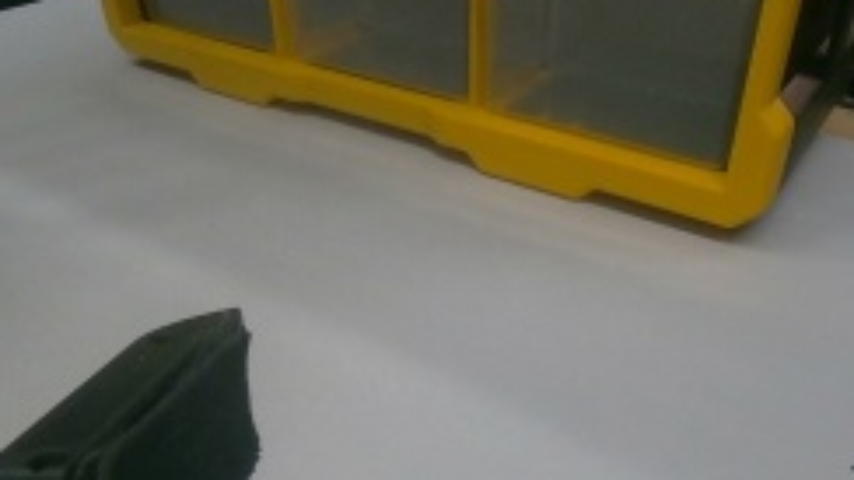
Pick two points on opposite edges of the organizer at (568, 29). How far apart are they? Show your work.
Actual size ≈ 36.7 cm
Edges: (152, 59), (845, 59)
Size in pixels = 845 - 152 = 693 px
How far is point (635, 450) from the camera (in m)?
0.214
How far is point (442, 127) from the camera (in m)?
0.350
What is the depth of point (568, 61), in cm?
31.0
